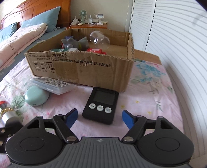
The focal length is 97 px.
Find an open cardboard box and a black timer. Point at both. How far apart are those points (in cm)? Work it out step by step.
Open cardboard box: at (80, 64), depth ≈ 16.7 cm
Black timer: at (101, 104), depth ≈ 16.8 cm
Offset in the image plane ≈ 8.1 cm
Depth offset = 16.8 − 16.7 = 0.1 cm
Straight-line distance = √(offset in the image plane² + depth offset²) = √(8.1² + 0.1²) = 8.1 cm
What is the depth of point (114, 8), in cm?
99.1
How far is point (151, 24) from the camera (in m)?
0.491
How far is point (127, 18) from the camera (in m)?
1.074
